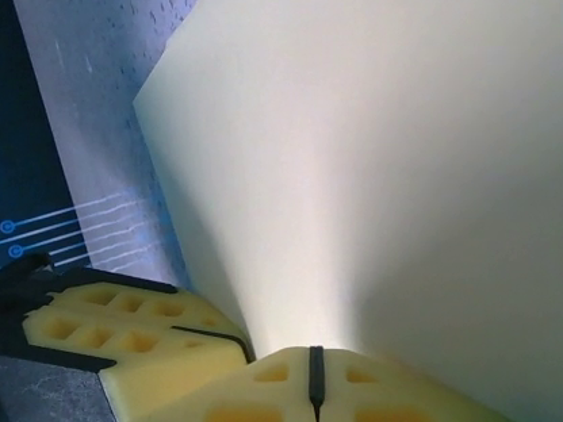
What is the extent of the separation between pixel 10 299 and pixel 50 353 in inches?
1.47

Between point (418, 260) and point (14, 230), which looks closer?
point (418, 260)

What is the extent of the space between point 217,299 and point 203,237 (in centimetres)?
2.3

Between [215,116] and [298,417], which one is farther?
[215,116]

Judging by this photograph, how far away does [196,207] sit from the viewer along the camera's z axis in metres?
0.17

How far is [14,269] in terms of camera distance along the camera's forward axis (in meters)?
0.21

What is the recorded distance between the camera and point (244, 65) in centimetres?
10.3

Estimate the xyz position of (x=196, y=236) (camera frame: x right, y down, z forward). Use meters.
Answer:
(-0.028, 0.008, 0.177)

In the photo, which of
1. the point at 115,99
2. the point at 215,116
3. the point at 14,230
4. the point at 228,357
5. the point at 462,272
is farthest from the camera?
the point at 14,230

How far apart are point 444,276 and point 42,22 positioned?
16.92 inches

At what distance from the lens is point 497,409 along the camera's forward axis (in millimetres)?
67

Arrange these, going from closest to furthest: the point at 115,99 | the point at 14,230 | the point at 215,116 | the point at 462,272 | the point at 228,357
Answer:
the point at 462,272, the point at 215,116, the point at 228,357, the point at 115,99, the point at 14,230

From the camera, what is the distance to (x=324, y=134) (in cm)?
8.4

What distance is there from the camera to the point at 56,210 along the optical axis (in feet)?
2.48

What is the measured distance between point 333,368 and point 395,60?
0.05 metres

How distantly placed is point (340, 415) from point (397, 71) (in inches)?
1.73

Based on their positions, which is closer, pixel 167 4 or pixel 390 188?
pixel 390 188

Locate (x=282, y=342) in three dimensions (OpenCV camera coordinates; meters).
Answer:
(0.000, 0.032, 0.132)

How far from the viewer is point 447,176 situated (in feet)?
0.20

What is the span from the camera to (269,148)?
4.08 inches

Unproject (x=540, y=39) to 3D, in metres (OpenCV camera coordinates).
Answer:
(0.023, -0.015, 0.045)

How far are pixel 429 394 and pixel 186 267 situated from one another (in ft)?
0.48

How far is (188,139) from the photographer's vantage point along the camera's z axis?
6.00 inches
